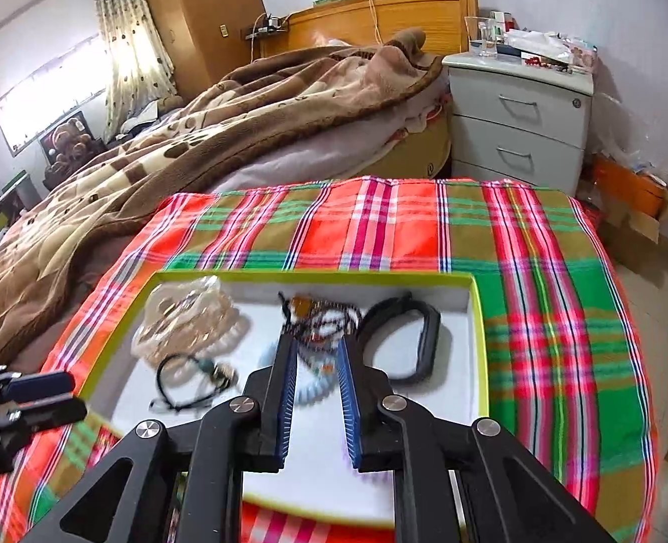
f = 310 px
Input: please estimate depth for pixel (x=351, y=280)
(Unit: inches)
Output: About 8.6 in
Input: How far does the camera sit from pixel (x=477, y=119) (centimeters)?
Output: About 68.7 cm
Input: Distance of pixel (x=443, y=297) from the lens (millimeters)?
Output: About 203 mm
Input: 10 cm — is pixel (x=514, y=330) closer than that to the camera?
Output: No
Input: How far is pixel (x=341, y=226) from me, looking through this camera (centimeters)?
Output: About 29.2 cm
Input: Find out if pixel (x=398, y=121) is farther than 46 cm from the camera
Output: Yes
